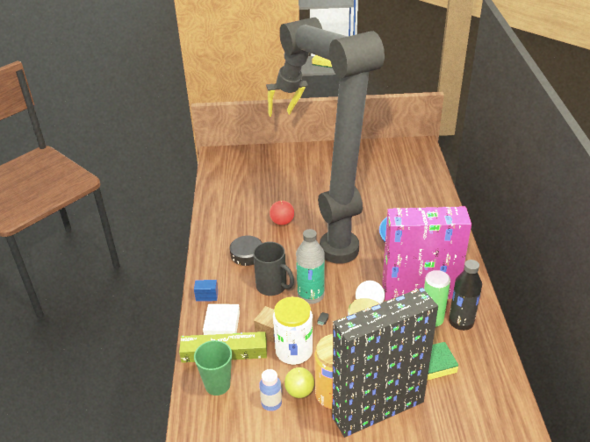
Query: Is the mug near (271,272) less than 1 meter from the camera? Answer in JSON.
Result: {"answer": false}
Query: Which is the more faraway one, the surface at (416,140) or the box near (237,342)? Answer in JSON.
Result: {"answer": "surface at (416,140)"}
Query: how far the cup near (214,359) from the mug near (271,272)
[m] Answer in JSON.
Result: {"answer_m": 0.26}
Query: From this vantage point, how far off is the bottle near (270,390) (m)? Answer in JSON.
Result: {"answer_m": 1.34}
Query: Now find how far the box near (237,342) is from the bottle near (270,390). [m] Answer in JSON.
Result: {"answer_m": 0.17}
Query: From the camera, how far is the cup near (214,359) (m)? Answer in JSON.
Result: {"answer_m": 1.43}
